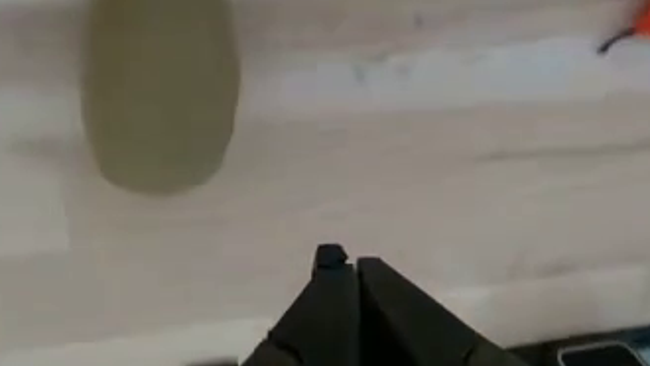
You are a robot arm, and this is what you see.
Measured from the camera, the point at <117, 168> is 0.23 m away.
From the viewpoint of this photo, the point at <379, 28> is 0.23 m away.
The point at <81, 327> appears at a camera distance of 0.26 m.
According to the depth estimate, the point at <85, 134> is 0.22 m from the camera.
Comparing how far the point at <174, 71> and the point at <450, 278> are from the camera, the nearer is the point at <174, 71>.
